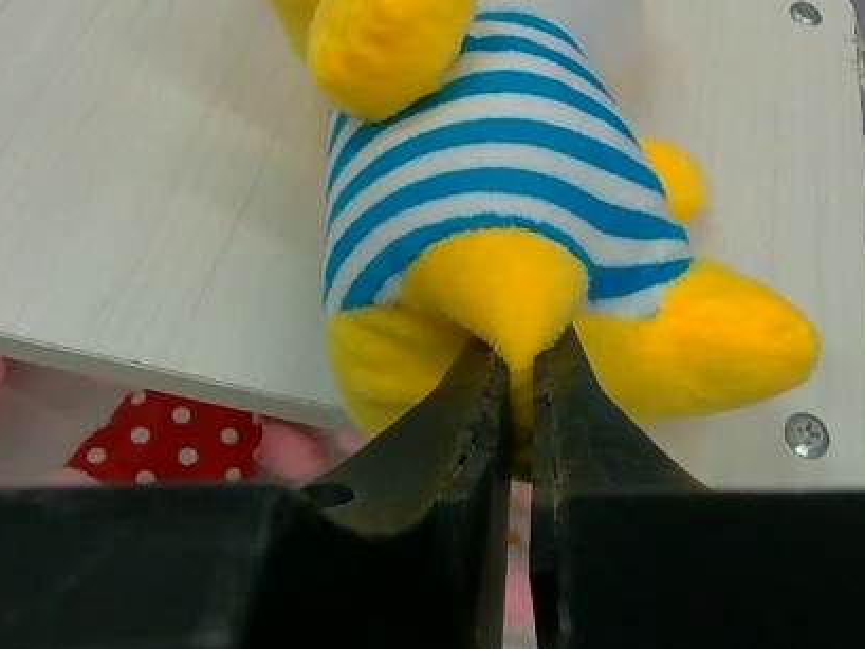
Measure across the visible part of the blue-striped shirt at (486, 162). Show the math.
Real span ≈ 6.5 cm
Opposite edges: (328, 161), (649, 165)
Span in pixels = √((649 − 328)² + (165 − 161)²) = 321 px
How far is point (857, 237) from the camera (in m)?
0.24
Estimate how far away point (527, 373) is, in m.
0.11
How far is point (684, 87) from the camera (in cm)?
26.3
